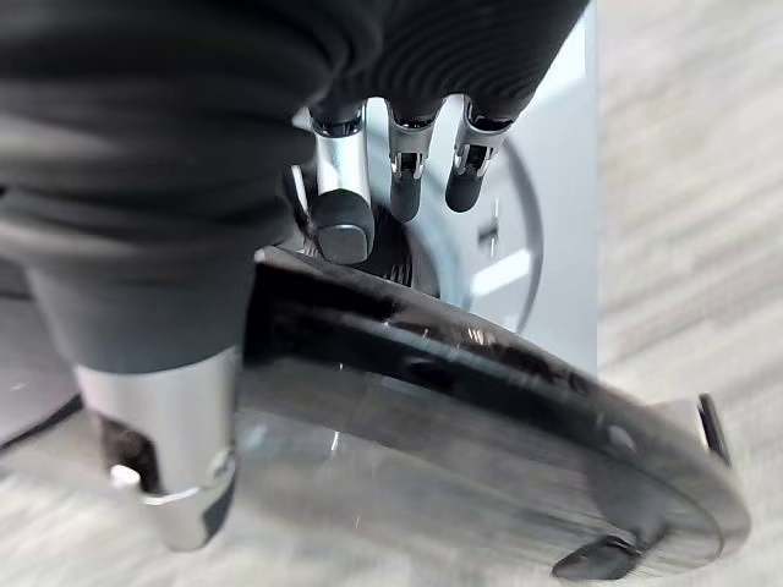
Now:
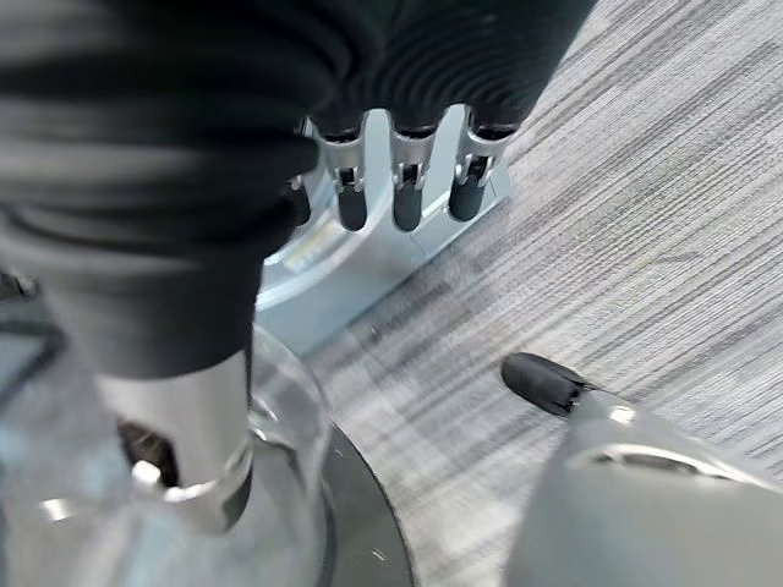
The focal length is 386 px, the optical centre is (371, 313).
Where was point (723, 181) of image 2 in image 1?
out of view
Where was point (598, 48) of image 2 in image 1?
[697, 274]
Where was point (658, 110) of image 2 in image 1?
[773, 347]
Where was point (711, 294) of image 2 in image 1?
out of view
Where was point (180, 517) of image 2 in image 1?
on the gripper
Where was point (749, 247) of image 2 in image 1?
out of view
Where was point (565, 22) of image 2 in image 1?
on the gripper
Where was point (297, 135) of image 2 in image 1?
on the gripper
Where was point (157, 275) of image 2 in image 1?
on the gripper
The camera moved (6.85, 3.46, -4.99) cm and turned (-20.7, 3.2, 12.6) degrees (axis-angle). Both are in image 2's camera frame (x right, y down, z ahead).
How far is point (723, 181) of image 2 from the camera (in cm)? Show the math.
In image 1: out of view, so can't triangulate
Estimated depth ≈ 49.3 cm
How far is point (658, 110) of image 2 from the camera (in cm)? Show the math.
In image 1: (773, 347)
Lens distortion: small
Without the rotation = (773, 347) rotated by (20.7, -3.2, -12.6) degrees = (741, 118)
Disparity in x = 741 - 658 = 83 px
Pixels from centre = 741 - 371 = 370 px
Depth = (focal length × move right - pixels from centre × move ahead) / disparity = (386 × 6.85 - 370 × (-4.99)) / 83 = (2644.1 - (-1846.3)) / 83 = 4490.4 / 83 = 54.1 cm
